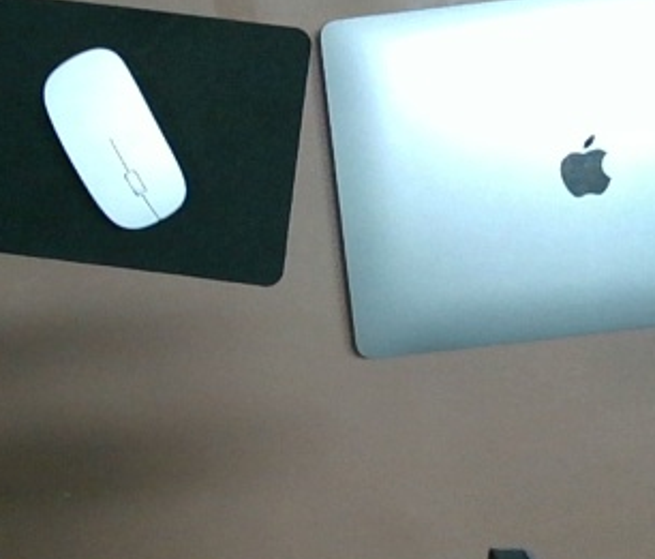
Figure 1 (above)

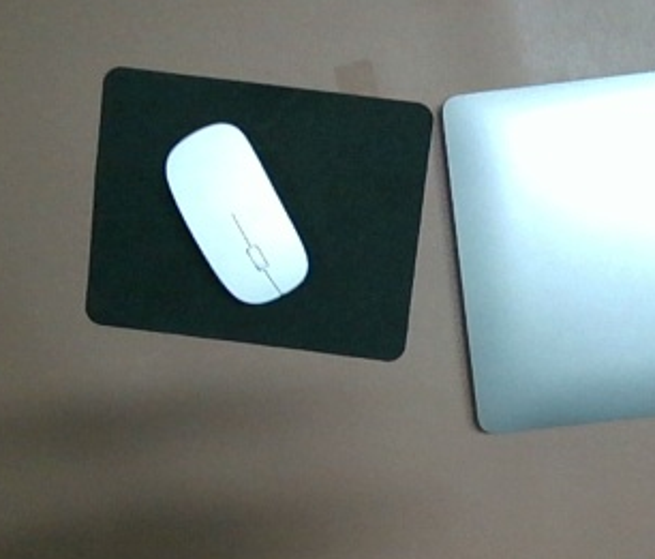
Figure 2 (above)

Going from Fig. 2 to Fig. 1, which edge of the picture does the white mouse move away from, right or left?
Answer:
right
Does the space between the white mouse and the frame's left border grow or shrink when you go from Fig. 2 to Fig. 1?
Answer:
shrink
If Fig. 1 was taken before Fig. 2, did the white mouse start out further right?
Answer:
no
